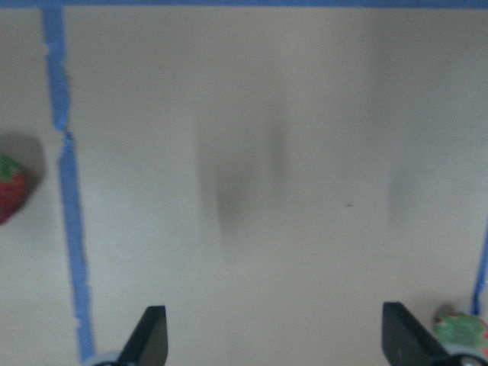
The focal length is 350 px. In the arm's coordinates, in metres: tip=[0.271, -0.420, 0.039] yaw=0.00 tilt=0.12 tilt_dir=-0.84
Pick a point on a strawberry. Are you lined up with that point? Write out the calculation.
Strawberry: pixel (12, 173)
Where the gripper would land: (260, 269)
Offset right in the picture ≈ -0.117 m
Offset up in the picture ≈ 0.063 m
Picture right, in the arm's axes = (cos(yaw), sin(yaw)) = (cos(0.00), sin(0.00)) = (1.000, 0.000)
Picture up, in the arm's axes = (-sin(yaw), cos(yaw)) = (0.000, 1.000)
Move = offset right × picture right + offset up × picture up = -0.117 × (1.000, 0.000) + 0.063 × (0.000, 1.000) = (-0.117, 0.063) m
Target = tip + move = (0.271, -0.420) + (-0.117, 0.063) = (0.154, -0.357) m
Distance to move = √((-0.117)² + 0.063²) = 0.133 m
Lined up (within 0.02 m)? 0.133 ≥ 0.02, so no
